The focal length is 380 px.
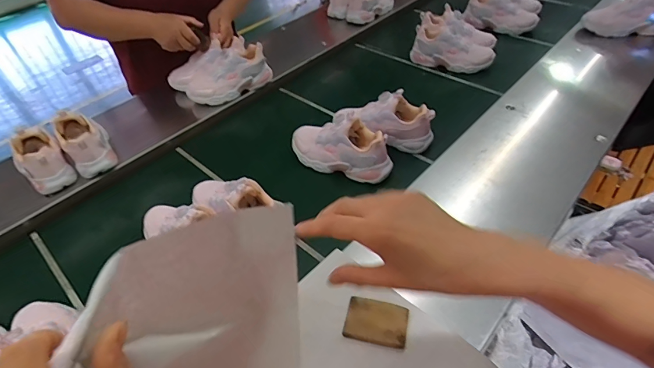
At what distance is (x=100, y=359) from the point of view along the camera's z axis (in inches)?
7.92

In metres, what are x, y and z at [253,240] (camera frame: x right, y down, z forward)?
(-0.054, 0.042, 0.281)

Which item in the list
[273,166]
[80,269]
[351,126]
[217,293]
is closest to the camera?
[217,293]

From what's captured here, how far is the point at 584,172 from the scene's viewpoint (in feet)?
2.534

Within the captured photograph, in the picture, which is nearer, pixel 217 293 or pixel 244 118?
pixel 217 293

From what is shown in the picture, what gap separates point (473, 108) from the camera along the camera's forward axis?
39.93 inches

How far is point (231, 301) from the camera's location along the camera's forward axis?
288 millimetres

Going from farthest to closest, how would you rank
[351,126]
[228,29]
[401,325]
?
[228,29]
[351,126]
[401,325]

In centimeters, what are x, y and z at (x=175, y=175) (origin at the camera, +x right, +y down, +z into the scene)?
(-35.5, -2.0, 89.5)

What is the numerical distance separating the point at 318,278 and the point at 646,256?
694mm

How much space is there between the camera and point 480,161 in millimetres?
728

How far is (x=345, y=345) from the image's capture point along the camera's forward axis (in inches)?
17.61

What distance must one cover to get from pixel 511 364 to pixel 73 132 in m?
1.019

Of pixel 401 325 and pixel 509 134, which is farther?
pixel 509 134

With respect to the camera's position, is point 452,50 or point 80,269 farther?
point 452,50

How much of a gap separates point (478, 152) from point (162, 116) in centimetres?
88.1

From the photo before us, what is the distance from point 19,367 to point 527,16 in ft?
4.268

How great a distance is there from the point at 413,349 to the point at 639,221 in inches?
23.48

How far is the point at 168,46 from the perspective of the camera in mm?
886

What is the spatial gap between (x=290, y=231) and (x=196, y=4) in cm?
89.1

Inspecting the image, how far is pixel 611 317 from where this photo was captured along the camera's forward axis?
29.9 cm

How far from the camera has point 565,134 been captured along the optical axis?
29.76 inches

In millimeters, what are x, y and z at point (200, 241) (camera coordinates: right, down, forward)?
(-87, 40, 264)
